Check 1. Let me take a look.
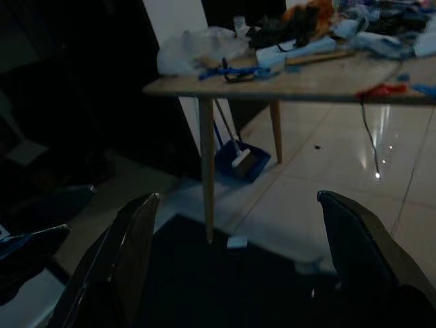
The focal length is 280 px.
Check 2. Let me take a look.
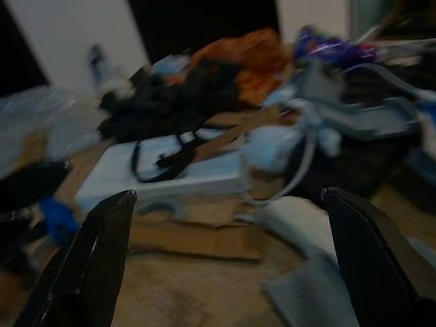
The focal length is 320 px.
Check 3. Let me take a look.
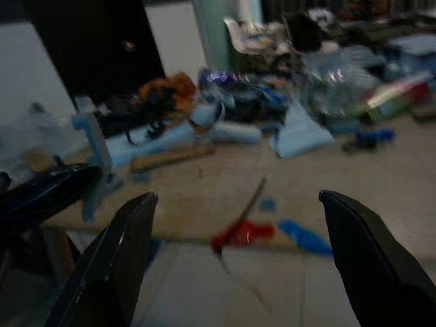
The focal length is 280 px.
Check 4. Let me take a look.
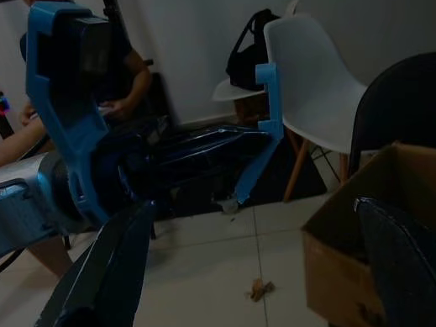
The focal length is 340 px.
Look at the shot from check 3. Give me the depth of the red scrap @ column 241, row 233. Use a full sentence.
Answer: The depth of the red scrap @ column 241, row 233 is 29.9 cm.
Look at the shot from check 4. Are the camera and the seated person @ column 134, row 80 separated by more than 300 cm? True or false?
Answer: false
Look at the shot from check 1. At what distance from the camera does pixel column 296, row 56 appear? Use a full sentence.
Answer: Pixel column 296, row 56 appears at a camera distance of 67.8 cm.
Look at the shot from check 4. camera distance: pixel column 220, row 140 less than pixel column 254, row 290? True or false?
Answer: true
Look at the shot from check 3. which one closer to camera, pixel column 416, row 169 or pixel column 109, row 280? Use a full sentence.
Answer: Pixel column 416, row 169 and pixel column 109, row 280 differ in depth, and the closer of them is pixel column 109, row 280.
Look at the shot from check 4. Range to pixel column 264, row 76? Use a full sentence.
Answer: Seen from the camera, pixel column 264, row 76 lies at a depth of 19.4 cm.
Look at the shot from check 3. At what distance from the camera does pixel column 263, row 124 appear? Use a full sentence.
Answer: The image puts pixel column 263, row 124 at a depth of 49.5 cm.
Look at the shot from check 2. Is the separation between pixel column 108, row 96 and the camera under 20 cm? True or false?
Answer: false
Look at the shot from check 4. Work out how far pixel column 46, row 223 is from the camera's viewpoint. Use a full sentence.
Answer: Relative to the camera, pixel column 46, row 223 sits at a depth of 22.3 cm.
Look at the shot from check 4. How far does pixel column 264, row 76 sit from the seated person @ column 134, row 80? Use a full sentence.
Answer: The Euclidean distance from the seated person @ column 134, row 80 to pixel column 264, row 76 measures 136.5 cm.
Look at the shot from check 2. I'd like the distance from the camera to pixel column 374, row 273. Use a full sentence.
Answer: The scene depth at pixel column 374, row 273 is 7.9 cm.
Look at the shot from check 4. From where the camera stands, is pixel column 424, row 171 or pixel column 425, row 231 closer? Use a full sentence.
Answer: Out of pixel column 424, row 171 and pixel column 425, row 231, closest to the camera is pixel column 425, row 231.
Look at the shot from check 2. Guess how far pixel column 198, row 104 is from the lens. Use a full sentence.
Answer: The z-distance from the camera to pixel column 198, row 104 is 38.5 cm.
